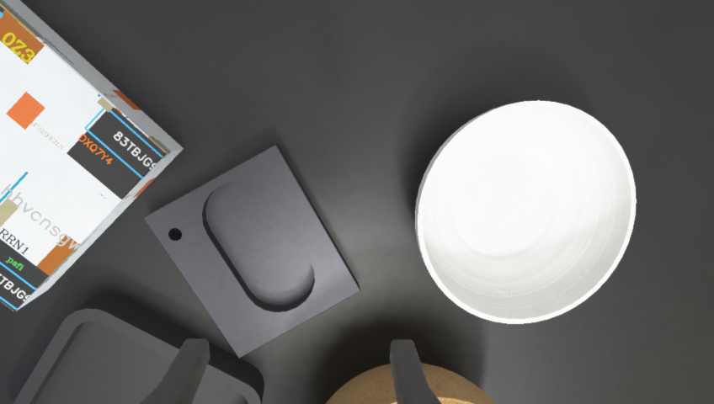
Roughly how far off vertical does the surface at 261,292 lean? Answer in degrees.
90
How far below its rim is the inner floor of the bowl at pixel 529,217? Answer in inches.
1.4
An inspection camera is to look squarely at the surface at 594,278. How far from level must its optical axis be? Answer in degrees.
5
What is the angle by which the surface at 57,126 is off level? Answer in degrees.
0
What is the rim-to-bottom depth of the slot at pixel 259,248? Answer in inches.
0.4
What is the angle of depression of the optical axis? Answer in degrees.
78
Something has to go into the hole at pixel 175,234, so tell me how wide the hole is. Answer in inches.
0.3
